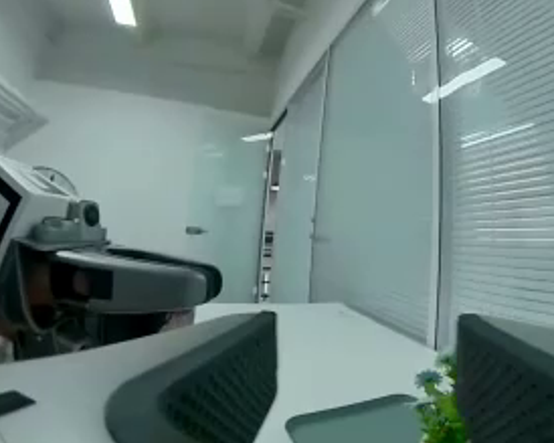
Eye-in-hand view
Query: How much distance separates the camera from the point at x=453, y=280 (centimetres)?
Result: 64.2 centimeters
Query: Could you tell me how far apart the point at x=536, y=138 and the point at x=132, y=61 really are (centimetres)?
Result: 359.7 centimeters
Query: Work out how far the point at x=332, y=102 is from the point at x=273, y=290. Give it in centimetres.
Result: 162.7 centimeters
